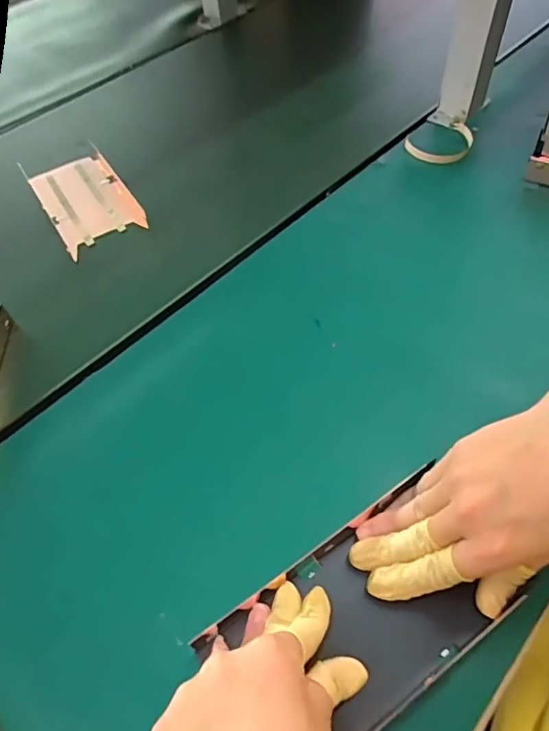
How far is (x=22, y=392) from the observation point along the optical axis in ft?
1.50

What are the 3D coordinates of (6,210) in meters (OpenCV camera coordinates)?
(-0.283, -0.163, 0.515)

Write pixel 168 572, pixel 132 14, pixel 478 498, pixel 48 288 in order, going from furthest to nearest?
pixel 132 14
pixel 48 288
pixel 168 572
pixel 478 498

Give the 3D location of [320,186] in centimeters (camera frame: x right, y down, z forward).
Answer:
(6.4, -25.0, 68.0)

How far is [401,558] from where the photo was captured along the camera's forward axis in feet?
0.91

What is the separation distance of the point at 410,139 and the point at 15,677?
1.925 feet

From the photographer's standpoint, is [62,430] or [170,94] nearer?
[62,430]

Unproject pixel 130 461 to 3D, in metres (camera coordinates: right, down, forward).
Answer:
(-0.109, 0.073, 0.369)

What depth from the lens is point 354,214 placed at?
0.49 m

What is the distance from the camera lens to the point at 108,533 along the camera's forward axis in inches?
13.77

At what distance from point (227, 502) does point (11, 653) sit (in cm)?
16.0

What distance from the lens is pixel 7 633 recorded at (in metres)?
0.30

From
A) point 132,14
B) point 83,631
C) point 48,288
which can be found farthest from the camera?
point 132,14

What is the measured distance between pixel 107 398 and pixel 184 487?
9.0 centimetres

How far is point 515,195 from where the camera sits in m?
0.48

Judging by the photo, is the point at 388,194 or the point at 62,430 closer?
the point at 62,430

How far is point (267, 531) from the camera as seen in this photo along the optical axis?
14.32 inches

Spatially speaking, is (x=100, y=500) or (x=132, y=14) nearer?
(x=100, y=500)

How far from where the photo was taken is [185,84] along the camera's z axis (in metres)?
0.61

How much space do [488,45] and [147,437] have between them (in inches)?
22.80

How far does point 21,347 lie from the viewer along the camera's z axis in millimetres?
459

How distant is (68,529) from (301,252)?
0.974 ft

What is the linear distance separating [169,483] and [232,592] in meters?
0.09
